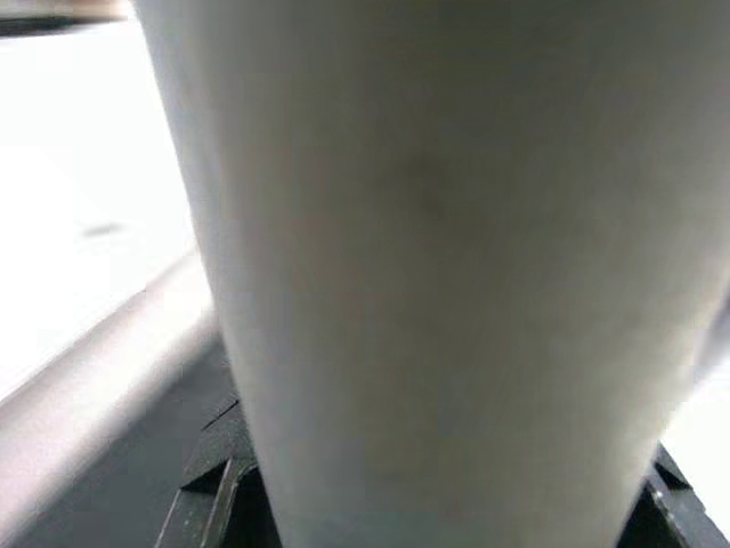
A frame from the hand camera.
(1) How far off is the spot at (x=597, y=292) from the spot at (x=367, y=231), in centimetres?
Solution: 2.3
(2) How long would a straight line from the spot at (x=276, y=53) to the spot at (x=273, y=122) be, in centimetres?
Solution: 0.6
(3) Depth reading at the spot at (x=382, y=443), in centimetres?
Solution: 5.4
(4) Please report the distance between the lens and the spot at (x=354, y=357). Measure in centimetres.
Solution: 4.9
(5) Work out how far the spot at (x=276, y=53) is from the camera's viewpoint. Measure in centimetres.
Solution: 3.8
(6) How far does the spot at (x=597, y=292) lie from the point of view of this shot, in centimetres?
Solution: 4.5
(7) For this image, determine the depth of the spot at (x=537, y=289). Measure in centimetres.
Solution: 4.4
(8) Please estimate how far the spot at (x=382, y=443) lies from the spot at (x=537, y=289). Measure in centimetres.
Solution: 2.5
